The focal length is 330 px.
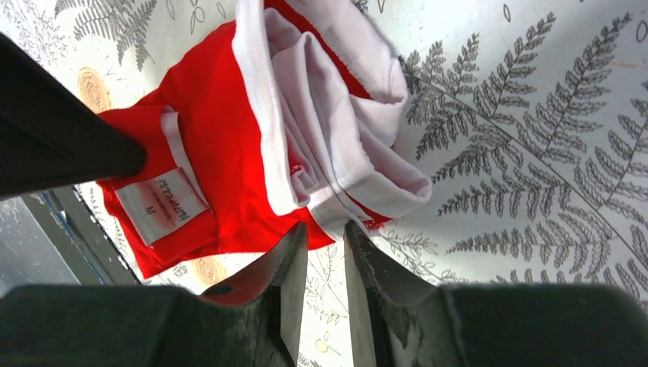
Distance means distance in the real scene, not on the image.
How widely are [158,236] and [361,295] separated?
0.12 meters

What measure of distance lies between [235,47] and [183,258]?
0.12 metres

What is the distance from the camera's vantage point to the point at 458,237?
0.452 feet

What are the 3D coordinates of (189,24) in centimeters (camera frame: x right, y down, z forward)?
(-7.0, -8.3, 16.7)

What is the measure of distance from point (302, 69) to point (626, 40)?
99 mm

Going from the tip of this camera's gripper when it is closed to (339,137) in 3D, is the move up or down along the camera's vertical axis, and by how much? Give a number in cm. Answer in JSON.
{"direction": "up", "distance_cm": 3.7}

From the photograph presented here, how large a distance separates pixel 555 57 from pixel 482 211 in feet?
0.19

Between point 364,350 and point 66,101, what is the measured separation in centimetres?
15.2

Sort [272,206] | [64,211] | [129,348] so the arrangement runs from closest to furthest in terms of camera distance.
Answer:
1. [129,348]
2. [272,206]
3. [64,211]

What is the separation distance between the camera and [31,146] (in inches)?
5.00

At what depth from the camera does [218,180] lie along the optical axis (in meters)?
0.17

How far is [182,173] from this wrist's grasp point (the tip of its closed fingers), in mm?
87

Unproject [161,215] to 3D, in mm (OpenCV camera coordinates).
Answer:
(-84, 15, 168)

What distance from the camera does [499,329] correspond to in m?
0.03

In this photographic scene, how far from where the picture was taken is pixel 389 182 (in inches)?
4.85

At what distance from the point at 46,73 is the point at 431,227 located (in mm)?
168

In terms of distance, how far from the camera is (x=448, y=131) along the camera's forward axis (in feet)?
0.41

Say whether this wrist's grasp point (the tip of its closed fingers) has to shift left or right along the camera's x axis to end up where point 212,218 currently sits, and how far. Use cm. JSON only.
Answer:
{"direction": "left", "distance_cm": 6.2}

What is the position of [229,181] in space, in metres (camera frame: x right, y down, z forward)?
(-0.050, -0.003, 0.169)

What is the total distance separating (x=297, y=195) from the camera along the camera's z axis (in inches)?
5.21

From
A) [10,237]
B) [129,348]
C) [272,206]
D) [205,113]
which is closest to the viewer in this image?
[129,348]

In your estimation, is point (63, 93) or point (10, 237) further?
point (10, 237)

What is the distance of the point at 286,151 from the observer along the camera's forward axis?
4.92 inches

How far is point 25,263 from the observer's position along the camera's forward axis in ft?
1.50

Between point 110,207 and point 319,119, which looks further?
point 110,207

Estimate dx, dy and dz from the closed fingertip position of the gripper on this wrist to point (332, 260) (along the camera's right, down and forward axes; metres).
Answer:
(0.004, 0.021, 0.028)

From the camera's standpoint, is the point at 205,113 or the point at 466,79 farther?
the point at 205,113
